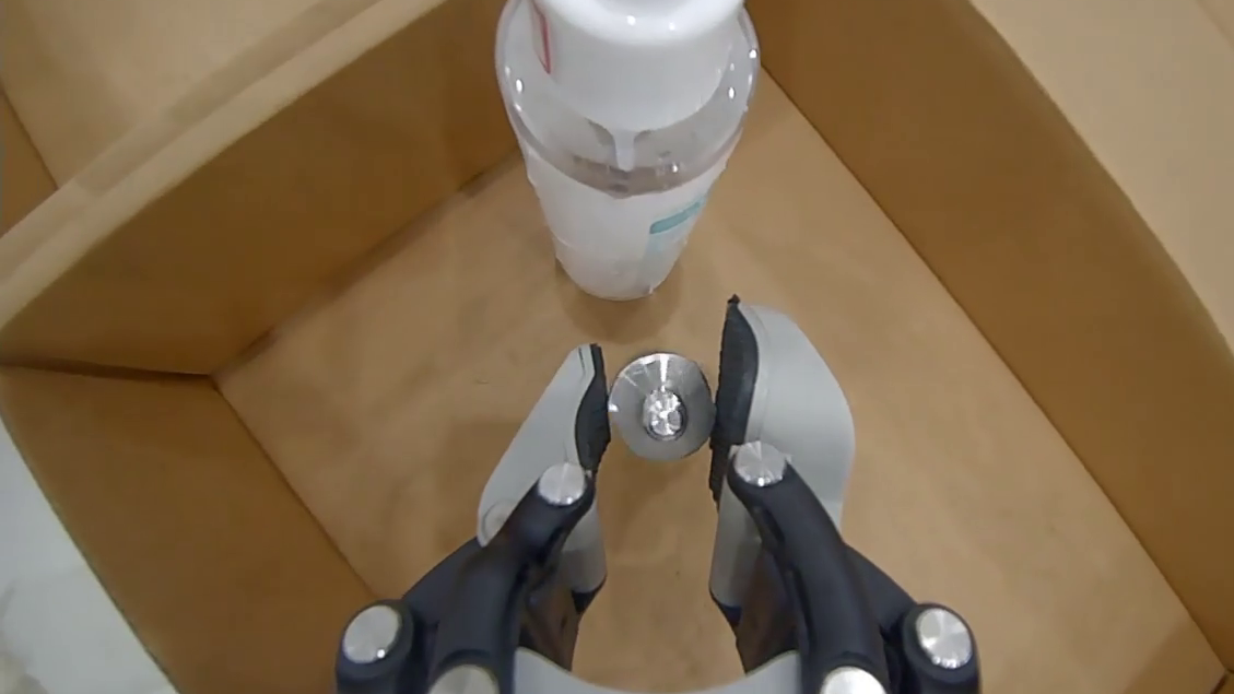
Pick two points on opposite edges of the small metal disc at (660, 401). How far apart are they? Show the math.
Physical span ≈ 2.5 cm
Edge pixels: (642, 356), (682, 457)
Apparent span = √((682 − 642)² + (457 − 356)²) = 109 px
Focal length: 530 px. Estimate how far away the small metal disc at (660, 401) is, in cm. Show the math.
Depth = focal length × physical span / apparent span = 530 × 2.5 / 109 = 12.2 cm
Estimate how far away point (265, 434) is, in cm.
15.5
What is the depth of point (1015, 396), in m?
0.180
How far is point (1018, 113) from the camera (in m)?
0.125
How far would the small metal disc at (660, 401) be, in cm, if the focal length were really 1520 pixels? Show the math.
Depth = focal length × physical span / apparent span = 1520 × 2.5 / 109 = 34.9 cm
